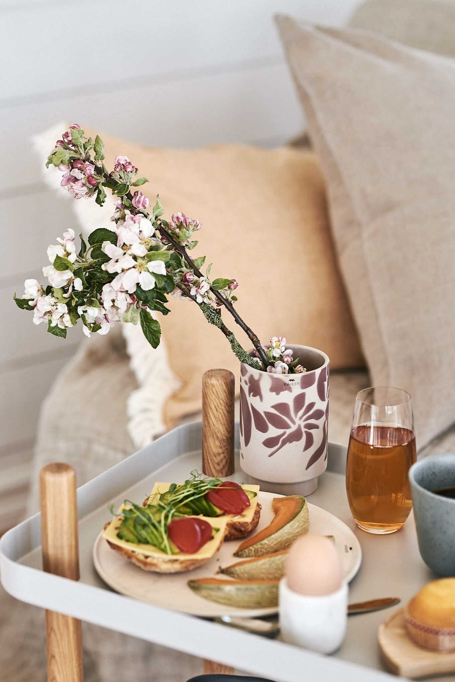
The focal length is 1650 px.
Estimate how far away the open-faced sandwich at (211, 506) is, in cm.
161.9
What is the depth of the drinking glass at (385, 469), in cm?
163.4
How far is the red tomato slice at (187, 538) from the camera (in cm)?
155.6
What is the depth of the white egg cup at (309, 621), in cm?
145.6
